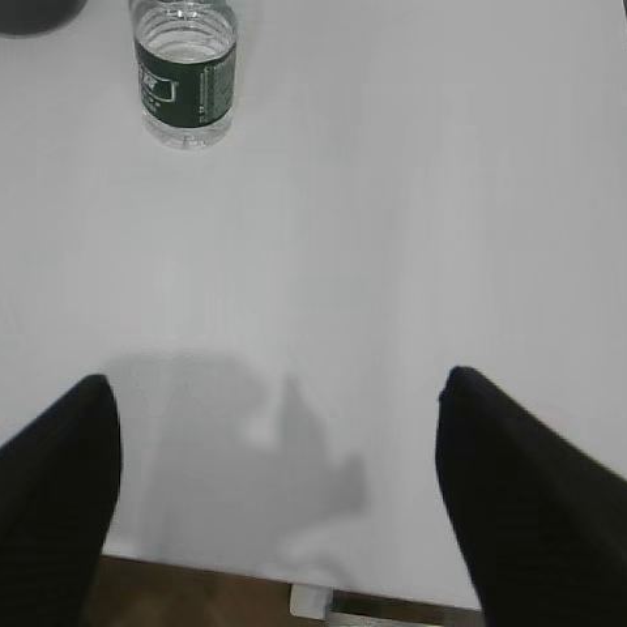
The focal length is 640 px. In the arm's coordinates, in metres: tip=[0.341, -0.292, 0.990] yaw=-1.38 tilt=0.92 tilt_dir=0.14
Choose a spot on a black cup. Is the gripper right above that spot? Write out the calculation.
Black cup: at (28, 22)
Going straight down, the gripper lands at: (246, 554)
Offset right in the picture ~ -0.152 m
Offset up in the picture ~ 0.336 m
Picture right, in the arm's axes = (cos(yaw), sin(yaw)) = (cos(-1.38), sin(-1.38)) = (0.190, -0.982)
Picture up, in the arm's axes = (-sin(yaw), cos(yaw)) = (0.982, 0.190)
Move = offset right * picture right + offset up * picture up = -0.152 * (0.190, -0.982) + 0.336 * (0.982, 0.190) = (0.301, 0.213) m
New position = tip + move = (0.341, -0.292) + (0.301, 0.213) = (0.642, -0.079) m
Length of the move = sqrt(0.301**2 + 0.213**2) = 0.369 m
Lined up (within 0.02 m)? 0.369 >= 0.02, so no
